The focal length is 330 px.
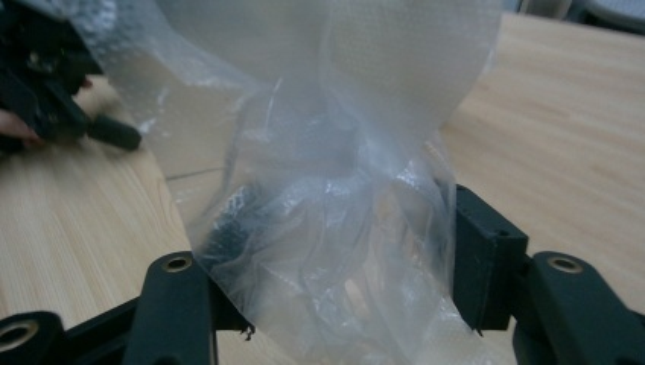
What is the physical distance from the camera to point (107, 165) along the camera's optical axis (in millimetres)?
314

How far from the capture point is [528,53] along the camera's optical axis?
1.241ft

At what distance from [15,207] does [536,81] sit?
507mm

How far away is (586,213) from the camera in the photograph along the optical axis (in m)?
0.22

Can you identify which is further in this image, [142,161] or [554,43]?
[554,43]

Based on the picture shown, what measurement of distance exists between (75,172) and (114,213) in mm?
86

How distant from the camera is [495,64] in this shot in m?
0.37

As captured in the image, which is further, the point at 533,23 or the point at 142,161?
the point at 533,23

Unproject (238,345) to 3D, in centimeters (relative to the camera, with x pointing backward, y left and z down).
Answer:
(-18.6, 4.7, 9.3)

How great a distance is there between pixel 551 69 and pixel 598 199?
0.19m

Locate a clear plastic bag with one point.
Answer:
[327,152]

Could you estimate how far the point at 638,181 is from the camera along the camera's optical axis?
0.24 m

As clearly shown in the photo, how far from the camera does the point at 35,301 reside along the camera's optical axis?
0.22 meters

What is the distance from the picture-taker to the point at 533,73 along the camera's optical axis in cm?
35.0

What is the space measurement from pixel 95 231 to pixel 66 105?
0.11 meters

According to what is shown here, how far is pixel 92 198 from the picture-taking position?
0.28m

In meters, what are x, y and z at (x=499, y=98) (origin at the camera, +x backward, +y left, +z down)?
(-0.326, -0.176, -0.083)
